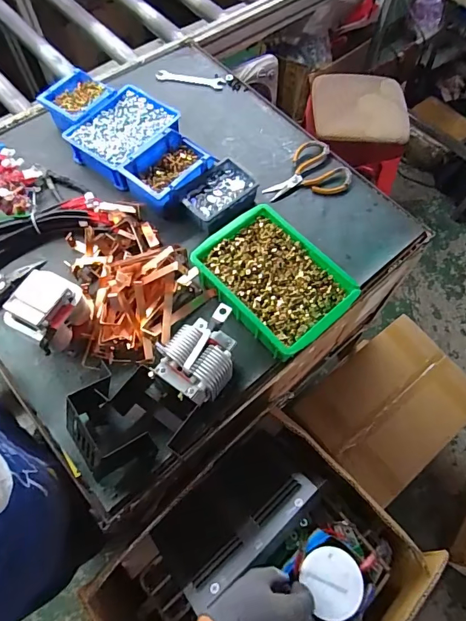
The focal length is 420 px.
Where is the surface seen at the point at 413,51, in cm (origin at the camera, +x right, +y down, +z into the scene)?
(77.0, -110.4, 175.2)

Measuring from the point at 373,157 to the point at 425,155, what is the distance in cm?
53.8

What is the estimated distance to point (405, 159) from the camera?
173.6 centimetres

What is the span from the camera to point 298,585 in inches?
22.42

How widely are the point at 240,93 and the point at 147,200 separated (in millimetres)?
408

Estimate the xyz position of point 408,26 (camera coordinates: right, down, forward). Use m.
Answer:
(0.893, -1.441, 2.086)

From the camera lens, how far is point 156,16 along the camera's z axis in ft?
3.74

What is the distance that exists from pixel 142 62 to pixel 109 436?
0.88 meters

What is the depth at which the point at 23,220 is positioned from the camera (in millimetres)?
782

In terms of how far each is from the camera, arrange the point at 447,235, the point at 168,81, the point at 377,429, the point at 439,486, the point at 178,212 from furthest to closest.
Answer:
the point at 447,235, the point at 439,486, the point at 377,429, the point at 168,81, the point at 178,212

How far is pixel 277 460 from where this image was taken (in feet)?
2.91

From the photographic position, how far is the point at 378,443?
1086 mm

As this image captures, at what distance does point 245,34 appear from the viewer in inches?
45.59

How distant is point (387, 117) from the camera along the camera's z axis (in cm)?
126.1

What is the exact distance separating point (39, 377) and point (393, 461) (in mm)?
846

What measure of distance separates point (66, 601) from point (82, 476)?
821mm

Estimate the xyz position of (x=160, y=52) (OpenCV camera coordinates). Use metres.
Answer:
(-0.180, -0.645, 1.058)

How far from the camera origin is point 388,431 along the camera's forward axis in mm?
1101

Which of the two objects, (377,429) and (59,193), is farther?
(377,429)

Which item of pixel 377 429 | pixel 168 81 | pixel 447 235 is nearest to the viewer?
pixel 168 81

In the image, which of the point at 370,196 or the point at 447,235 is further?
the point at 447,235

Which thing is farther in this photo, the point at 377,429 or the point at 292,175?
the point at 377,429

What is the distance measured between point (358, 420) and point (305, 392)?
0.514 ft
